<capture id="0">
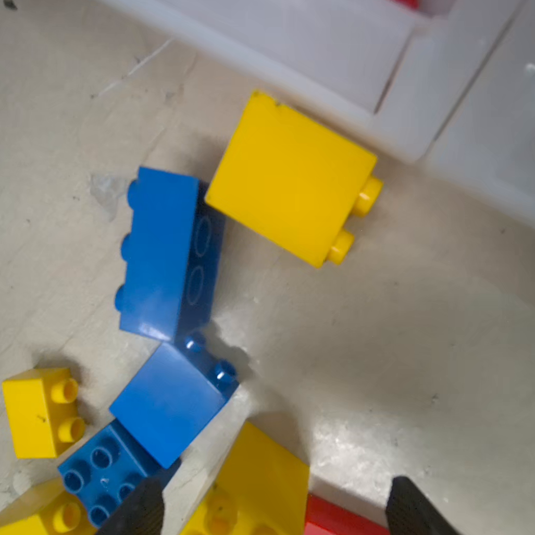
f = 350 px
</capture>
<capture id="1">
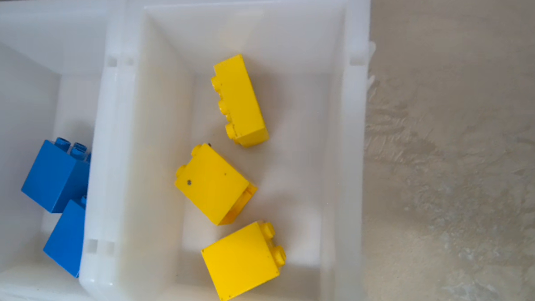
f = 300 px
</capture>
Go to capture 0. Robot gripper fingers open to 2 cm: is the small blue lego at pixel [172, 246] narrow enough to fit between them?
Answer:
Nope
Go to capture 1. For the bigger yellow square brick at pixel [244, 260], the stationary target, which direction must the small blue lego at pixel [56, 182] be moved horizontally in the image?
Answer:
right
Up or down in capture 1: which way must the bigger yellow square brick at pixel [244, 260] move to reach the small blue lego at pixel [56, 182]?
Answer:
up
